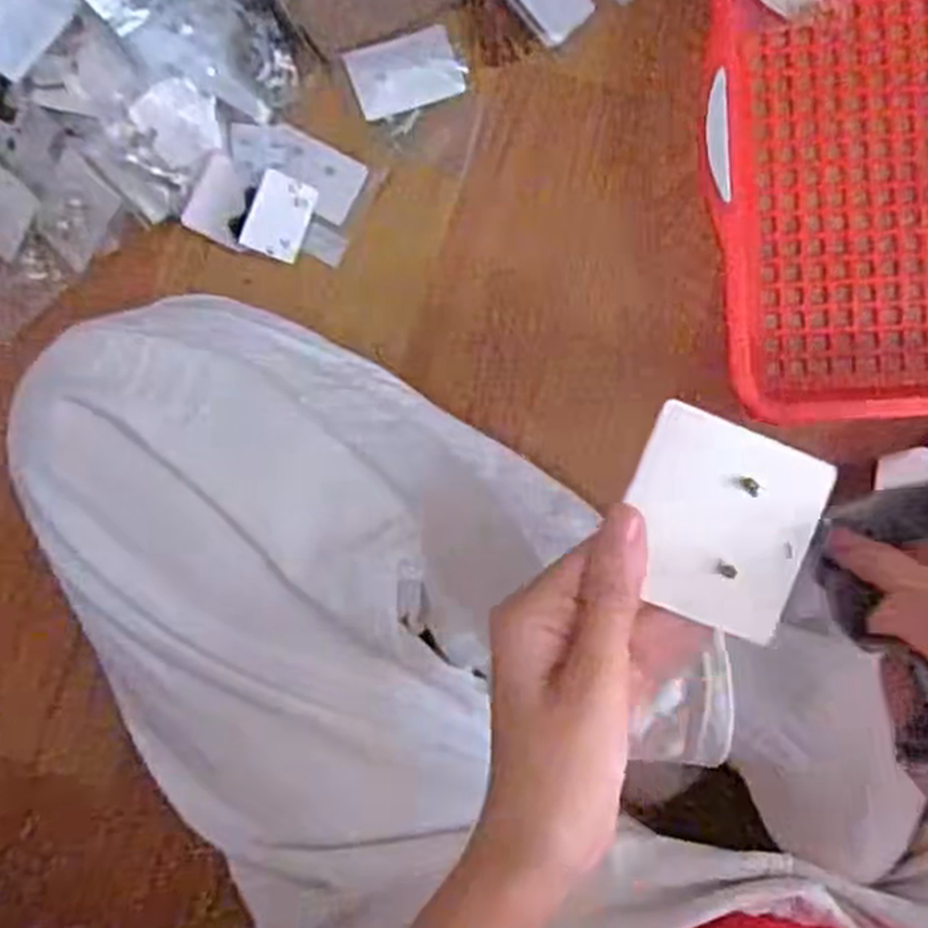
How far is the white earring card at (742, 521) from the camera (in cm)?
33.4
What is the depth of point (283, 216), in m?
0.571
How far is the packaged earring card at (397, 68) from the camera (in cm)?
58.6
